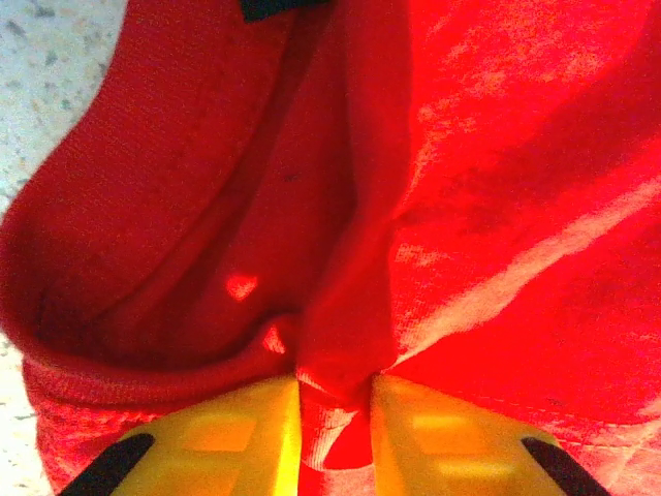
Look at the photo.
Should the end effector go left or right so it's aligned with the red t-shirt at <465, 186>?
Right
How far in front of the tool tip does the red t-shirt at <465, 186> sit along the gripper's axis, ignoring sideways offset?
Approx. 7 millimeters
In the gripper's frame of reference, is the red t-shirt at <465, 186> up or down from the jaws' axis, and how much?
Up: 48 millimeters
